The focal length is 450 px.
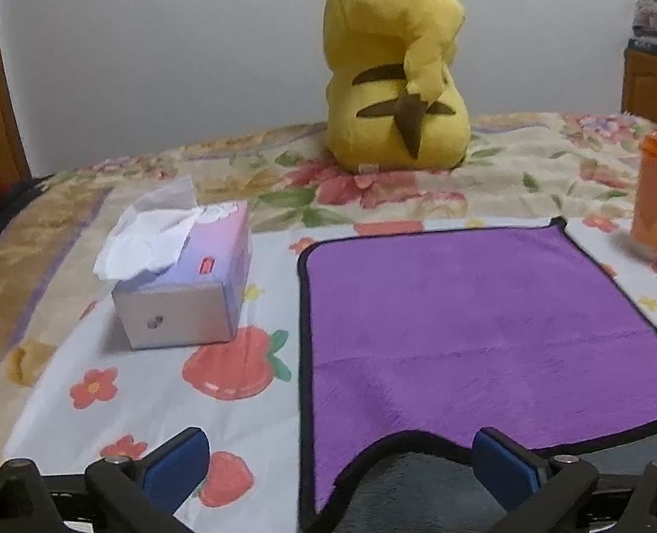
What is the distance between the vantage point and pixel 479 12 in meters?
1.435

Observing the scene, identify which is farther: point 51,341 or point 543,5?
point 543,5

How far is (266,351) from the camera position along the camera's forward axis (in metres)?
0.319

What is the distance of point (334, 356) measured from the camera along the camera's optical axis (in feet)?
0.996

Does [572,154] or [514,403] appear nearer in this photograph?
[514,403]

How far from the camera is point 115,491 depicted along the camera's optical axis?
0.246 feet

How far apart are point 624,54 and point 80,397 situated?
2149 mm

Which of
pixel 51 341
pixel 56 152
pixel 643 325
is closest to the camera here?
pixel 643 325

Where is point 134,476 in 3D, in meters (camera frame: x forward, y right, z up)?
(0.095, -0.049, -0.050)

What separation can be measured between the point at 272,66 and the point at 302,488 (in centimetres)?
155.9

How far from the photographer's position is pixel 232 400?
10.98 inches

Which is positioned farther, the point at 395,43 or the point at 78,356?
the point at 395,43

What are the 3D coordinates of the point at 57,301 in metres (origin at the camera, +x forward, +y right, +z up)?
(0.427, -0.296, -0.029)

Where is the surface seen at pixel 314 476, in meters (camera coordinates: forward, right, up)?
(0.221, -0.008, -0.111)

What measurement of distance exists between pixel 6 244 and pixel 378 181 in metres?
0.551

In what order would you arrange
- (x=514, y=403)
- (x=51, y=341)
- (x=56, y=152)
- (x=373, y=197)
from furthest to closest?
(x=56, y=152) > (x=373, y=197) > (x=51, y=341) > (x=514, y=403)

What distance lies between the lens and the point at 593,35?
145.3 cm

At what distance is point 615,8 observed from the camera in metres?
1.374

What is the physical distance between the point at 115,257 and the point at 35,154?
1.697 m

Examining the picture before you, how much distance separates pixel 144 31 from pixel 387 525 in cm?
171.2

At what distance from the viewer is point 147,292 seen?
30.7 centimetres

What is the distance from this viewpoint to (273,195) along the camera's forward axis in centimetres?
63.1

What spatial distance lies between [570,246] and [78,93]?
1.732m
